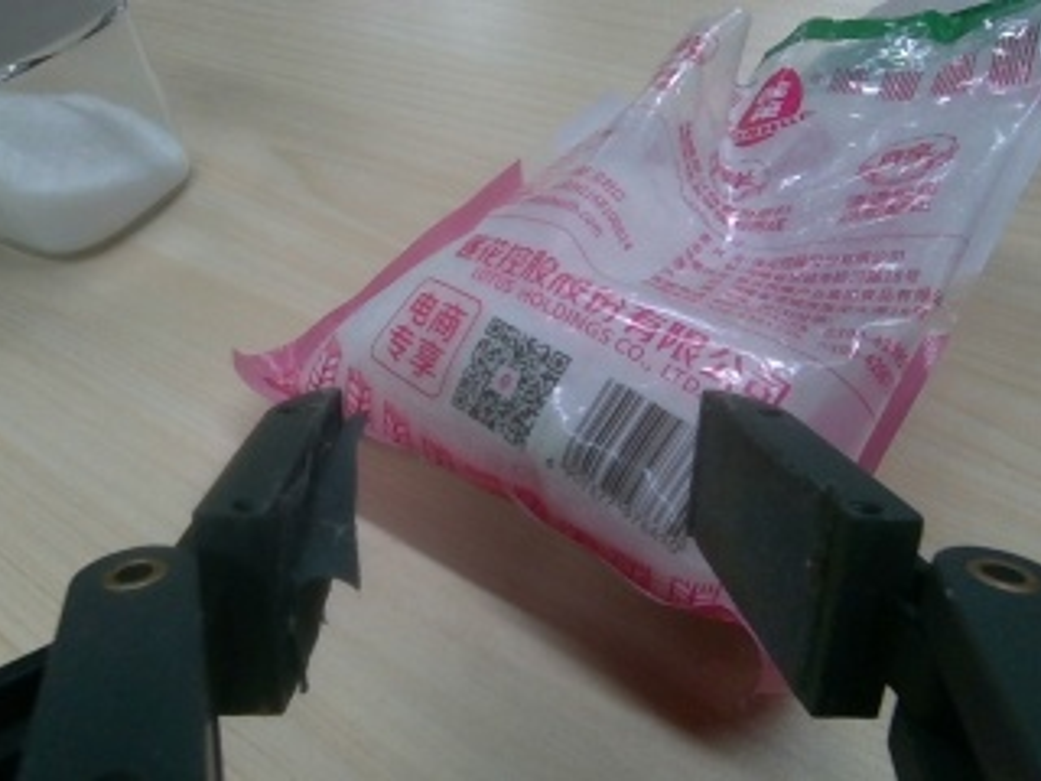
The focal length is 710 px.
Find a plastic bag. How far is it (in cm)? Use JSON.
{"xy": [740, 252], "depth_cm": 16.7}
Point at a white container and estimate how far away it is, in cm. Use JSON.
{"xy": [17, 86], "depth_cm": 21.0}
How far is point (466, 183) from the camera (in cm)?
26.6
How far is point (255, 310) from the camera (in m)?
0.230
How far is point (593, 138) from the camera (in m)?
0.180
